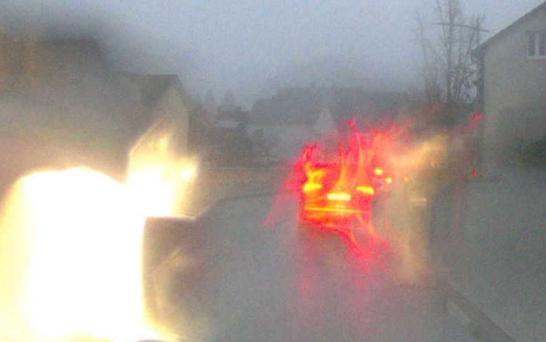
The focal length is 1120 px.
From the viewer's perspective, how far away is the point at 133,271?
11940 mm

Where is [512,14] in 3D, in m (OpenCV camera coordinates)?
(11.57, -7.20, 54.06)

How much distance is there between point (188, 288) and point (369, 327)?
137 inches

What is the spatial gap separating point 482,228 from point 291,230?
424cm

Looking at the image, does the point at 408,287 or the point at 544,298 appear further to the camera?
the point at 408,287

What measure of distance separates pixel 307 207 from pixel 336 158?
4.09ft

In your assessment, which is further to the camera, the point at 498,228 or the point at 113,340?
the point at 498,228

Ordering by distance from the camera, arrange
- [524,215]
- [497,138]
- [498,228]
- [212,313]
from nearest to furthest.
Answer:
1. [212,313]
2. [498,228]
3. [524,215]
4. [497,138]

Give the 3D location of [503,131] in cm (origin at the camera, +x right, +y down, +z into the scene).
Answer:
(1123, -184, 5433)

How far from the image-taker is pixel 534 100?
5378cm

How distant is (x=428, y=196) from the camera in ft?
113

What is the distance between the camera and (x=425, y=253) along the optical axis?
65.7 ft

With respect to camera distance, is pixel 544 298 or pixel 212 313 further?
pixel 544 298

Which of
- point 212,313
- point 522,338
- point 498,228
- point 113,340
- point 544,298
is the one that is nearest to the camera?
point 113,340

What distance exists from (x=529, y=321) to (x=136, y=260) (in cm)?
421

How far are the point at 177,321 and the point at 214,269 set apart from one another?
5.13 meters

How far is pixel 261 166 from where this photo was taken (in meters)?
57.7

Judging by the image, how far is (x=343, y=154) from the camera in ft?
82.3

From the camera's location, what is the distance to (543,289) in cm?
1386

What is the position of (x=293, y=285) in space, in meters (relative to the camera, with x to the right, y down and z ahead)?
(0.25, 1.36, 13.99)

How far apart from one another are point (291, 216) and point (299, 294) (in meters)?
11.8

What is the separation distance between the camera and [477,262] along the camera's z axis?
1801cm

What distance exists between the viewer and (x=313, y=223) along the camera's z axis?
2494 centimetres
